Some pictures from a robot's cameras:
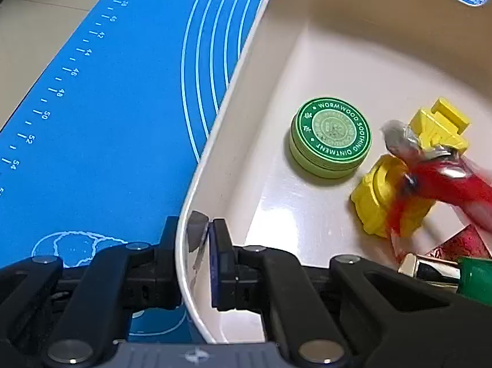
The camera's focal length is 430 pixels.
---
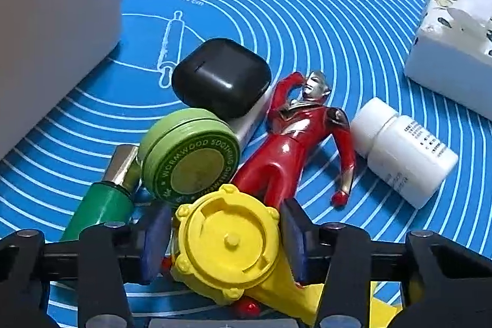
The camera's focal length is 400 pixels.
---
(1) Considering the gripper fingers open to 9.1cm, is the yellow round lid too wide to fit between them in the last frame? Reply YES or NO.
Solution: NO.
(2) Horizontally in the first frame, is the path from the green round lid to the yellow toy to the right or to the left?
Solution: right
